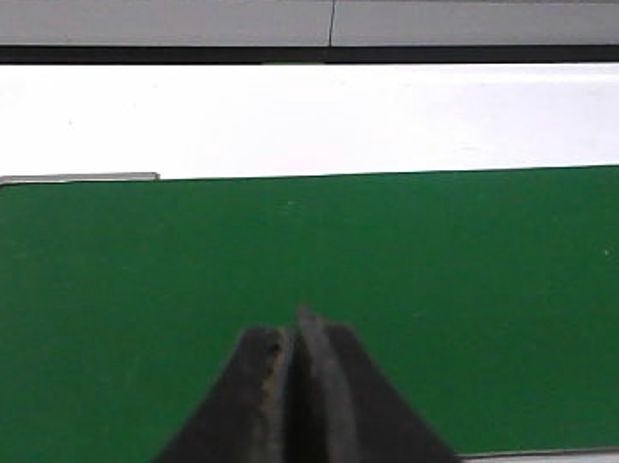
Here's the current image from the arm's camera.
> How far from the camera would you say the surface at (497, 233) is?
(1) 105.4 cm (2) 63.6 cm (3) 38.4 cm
3
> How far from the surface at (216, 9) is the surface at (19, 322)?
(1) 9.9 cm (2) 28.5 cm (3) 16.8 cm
2
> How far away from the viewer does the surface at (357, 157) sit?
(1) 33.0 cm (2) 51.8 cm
2
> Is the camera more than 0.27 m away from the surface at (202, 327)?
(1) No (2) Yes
2
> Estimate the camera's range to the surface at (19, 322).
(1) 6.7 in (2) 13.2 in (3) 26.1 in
2
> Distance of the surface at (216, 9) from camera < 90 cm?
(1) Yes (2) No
1
